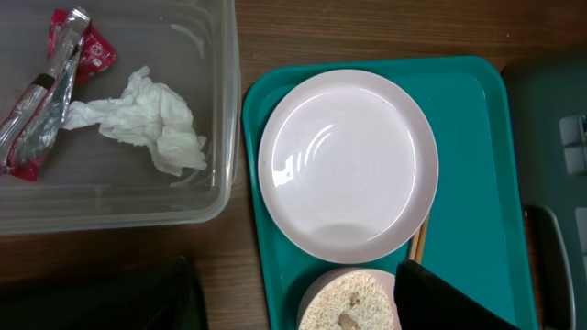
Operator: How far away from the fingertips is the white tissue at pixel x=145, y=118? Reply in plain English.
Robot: approx 18.7 cm
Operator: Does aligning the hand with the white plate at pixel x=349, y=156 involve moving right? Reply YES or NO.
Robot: YES
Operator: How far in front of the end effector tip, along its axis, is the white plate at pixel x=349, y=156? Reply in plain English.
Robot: 20.5 cm.
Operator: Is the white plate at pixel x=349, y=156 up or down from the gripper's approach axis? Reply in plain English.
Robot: Move the gripper down.
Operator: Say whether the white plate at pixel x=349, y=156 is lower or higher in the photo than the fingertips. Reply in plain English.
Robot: The white plate at pixel x=349, y=156 is higher in the photo.
